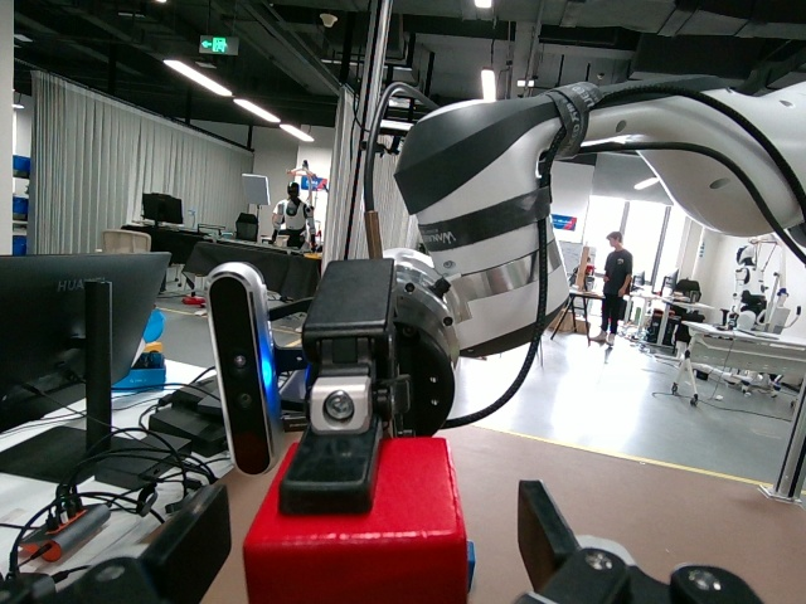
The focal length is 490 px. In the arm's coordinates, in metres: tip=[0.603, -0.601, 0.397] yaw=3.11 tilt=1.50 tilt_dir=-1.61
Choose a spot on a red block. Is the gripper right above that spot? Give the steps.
Red block: pixel (401, 553)
Going straight down, the gripper lands at: (376, 491)
Error right in the picture ≈ 0.009 m
Error up in the picture ≈ -0.023 m
Picture right, in the arm's axes = (cos(yaw), sin(yaw)) = (cos(3.11), sin(3.11)) = (-1.000, 0.032)
Picture up, in the arm's axes = (-sin(yaw), cos(yaw)) = (-0.032, -1.000)
Move = error right * picture right + error up * picture up = 0.009 * (-1.000, 0.032) + (-0.023) * (-0.032, -1.000) = (-0.008, 0.023) m
New position = tip + move = (0.603, -0.601) + (-0.008, 0.023) = (0.595, -0.578) m
Distance to move = sqrt((-0.008)^2 + 0.023^2) = 0.024 m
Lined up (within 0.02 m)? 0.024 >= 0.02, so no
